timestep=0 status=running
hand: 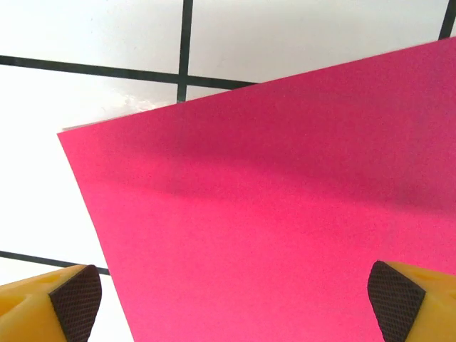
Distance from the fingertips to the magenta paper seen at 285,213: 4.7 cm.
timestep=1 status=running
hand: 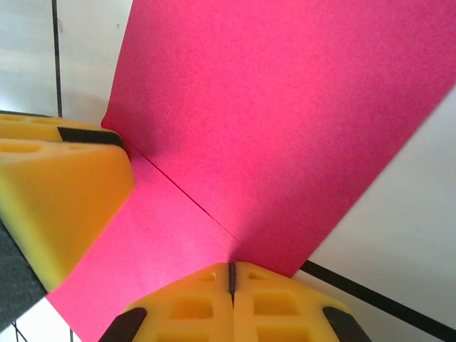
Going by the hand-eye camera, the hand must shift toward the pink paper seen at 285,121 up.
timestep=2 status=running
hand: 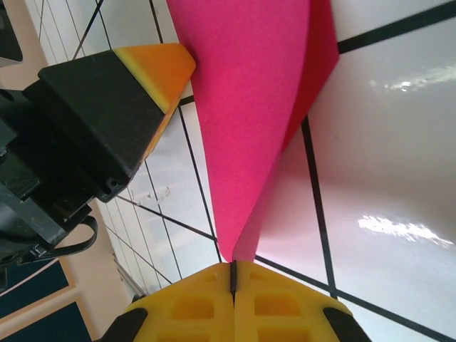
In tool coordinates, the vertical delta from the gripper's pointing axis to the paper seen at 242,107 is 4.2 cm up.
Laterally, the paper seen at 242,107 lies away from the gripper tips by 0.5 cm to the right.
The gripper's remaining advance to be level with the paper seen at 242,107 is 6.3 cm.
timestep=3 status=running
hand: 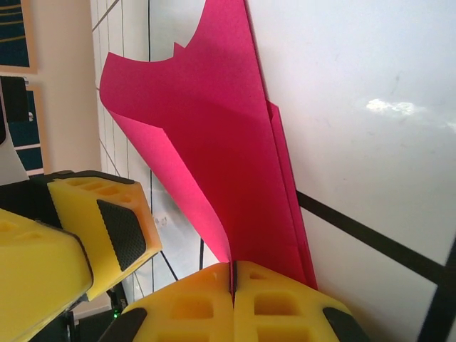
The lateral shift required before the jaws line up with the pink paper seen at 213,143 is 0.7 cm to the left.
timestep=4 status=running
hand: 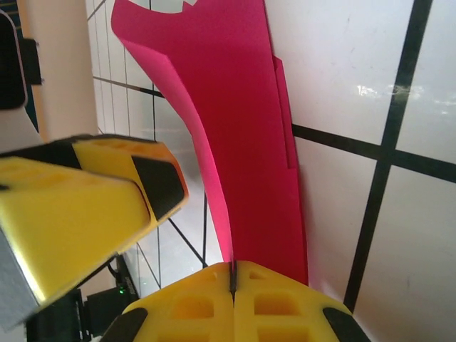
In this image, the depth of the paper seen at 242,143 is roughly 10.2 cm.
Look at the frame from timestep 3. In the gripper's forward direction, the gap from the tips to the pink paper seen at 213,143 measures 3.2 cm.
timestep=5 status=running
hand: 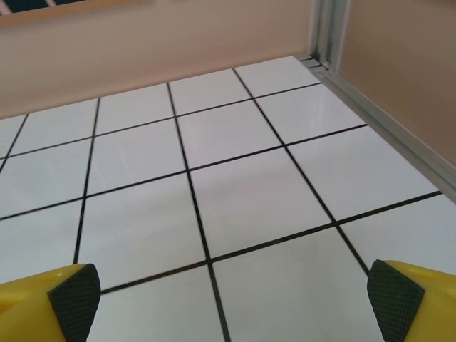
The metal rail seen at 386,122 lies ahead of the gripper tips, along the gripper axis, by 22.4 cm.
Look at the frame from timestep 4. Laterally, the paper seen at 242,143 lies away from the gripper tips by 0.3 cm to the right.
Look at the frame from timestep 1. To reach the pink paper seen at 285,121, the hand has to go right.
